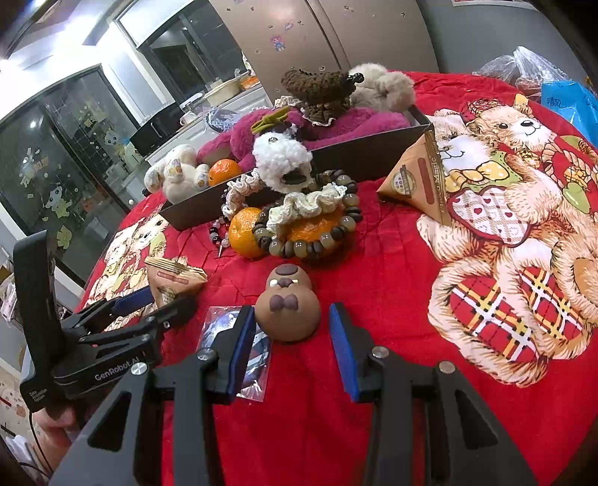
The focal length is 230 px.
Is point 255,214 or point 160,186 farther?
point 160,186

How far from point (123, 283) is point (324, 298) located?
1.024 feet

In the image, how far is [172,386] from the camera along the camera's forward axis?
0.060 meters

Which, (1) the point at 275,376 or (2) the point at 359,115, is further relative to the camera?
(2) the point at 359,115

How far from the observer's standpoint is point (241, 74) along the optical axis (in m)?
1.381

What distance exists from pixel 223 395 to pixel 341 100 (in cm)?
23.6

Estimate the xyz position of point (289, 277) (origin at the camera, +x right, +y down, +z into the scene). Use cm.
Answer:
(-0.2, 1.5, 12.5)

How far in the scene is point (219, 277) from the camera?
7.41 inches

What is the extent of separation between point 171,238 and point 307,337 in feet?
0.811

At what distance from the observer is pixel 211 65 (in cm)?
144.6

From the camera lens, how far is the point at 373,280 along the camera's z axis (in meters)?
0.124

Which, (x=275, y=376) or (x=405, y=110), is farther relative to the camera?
(x=405, y=110)

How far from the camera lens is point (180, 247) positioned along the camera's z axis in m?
0.252

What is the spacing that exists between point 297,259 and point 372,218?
6.0cm

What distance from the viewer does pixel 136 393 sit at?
49 mm

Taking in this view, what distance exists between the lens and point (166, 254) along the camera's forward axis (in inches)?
10.27

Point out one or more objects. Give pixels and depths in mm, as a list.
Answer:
- brown bear-face toy [288,307]: 109 mm

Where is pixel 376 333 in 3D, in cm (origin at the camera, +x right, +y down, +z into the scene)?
(4.2, 4.2, 10.5)
